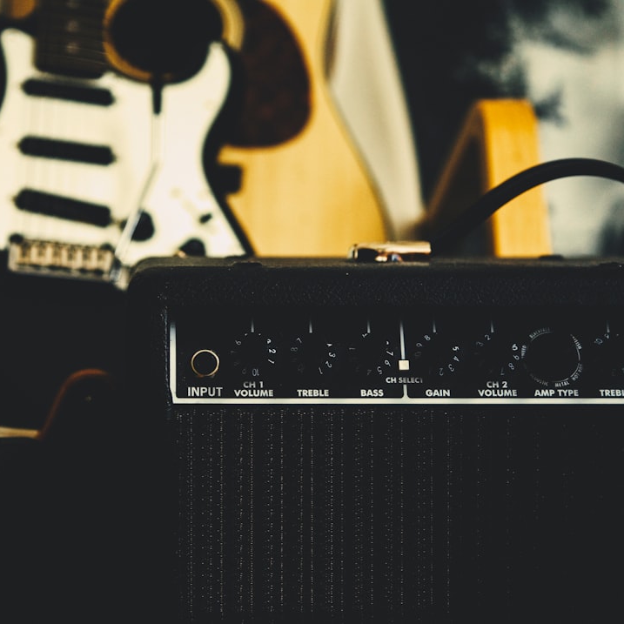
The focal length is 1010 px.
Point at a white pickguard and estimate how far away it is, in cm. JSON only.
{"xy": [117, 184], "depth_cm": 71.2}
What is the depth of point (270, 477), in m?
0.47
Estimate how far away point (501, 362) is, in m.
0.48
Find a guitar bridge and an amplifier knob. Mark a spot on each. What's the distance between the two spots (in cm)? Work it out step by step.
Guitar bridge: pixel (65, 260), depth ≈ 69.2 cm
Amplifier knob: pixel (552, 357), depth ≈ 47.6 cm
Difference in the image plane ≈ 27.8 cm
Depth difference = 69.2 − 47.6 = 21.6 cm
Total distance = √(difference in the image plane² + depth difference²) = √(27.8² + 21.6²) = 35.2 cm
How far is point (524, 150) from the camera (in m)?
0.68
